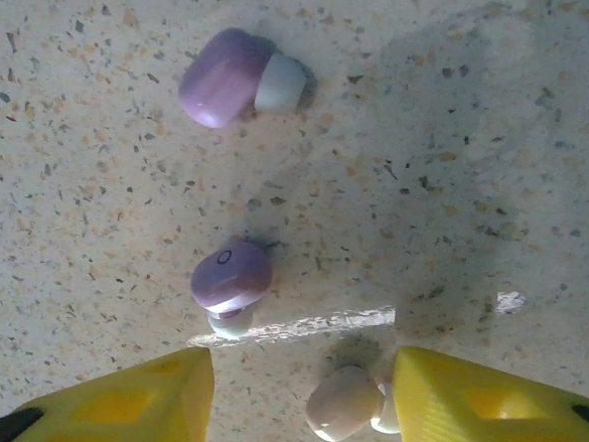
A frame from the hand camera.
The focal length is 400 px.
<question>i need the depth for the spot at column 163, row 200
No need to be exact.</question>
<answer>107 millimeters</answer>
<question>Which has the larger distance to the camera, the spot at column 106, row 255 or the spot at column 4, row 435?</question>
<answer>The spot at column 106, row 255</answer>
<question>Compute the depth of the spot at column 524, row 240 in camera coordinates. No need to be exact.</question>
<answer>86 millimeters</answer>
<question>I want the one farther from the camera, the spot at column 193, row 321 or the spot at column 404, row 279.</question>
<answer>The spot at column 193, row 321</answer>
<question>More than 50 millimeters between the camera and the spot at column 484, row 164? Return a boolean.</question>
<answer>True</answer>
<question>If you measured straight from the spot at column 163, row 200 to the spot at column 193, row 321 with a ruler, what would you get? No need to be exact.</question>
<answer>37 millimeters</answer>
